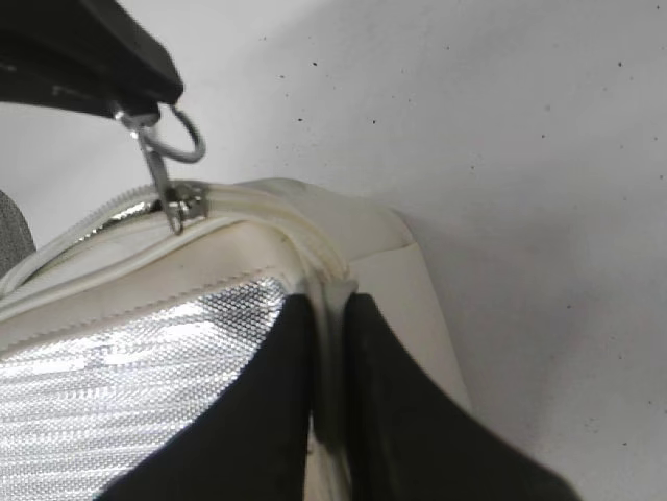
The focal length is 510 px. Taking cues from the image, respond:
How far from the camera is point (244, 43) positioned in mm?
267

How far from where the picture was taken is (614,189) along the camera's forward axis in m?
0.208

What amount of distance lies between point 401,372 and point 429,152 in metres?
0.164

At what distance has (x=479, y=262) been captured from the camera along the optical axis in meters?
0.227

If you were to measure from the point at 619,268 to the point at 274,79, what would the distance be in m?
0.180

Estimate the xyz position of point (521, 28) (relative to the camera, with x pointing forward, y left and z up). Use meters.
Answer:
(0.219, -0.079, 0.086)

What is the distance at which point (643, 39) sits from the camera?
0.203m

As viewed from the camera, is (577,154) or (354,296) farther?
(577,154)

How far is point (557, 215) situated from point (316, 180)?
111 millimetres

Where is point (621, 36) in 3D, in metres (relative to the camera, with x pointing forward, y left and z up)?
(0.205, -0.114, 0.078)

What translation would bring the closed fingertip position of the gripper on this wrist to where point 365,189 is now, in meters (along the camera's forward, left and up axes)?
(0.125, -0.015, 0.046)

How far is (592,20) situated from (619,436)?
0.554ft

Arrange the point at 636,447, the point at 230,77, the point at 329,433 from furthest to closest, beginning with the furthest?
1. the point at 230,77
2. the point at 636,447
3. the point at 329,433

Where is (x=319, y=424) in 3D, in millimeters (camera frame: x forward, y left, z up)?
(102, 3, -38)

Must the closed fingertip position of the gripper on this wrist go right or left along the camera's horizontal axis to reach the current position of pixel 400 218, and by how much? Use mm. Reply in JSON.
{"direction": "right", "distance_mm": 31}

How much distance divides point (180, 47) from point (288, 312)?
8.78 inches

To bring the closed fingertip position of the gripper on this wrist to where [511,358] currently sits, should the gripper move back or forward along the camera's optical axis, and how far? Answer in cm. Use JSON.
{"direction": "forward", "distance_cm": 10.3}

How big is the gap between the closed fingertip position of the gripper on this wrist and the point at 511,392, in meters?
0.136

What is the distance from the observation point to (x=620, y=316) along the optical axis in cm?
20.8

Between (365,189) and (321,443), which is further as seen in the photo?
(365,189)

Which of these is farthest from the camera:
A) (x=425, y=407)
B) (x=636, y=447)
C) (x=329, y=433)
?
(x=636, y=447)

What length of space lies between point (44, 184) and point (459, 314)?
261 mm

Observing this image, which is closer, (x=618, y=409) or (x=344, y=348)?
(x=344, y=348)

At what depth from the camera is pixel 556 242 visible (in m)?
0.216

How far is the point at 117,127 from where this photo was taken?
298 millimetres

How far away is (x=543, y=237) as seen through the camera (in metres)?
0.218

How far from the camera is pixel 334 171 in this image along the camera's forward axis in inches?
9.89
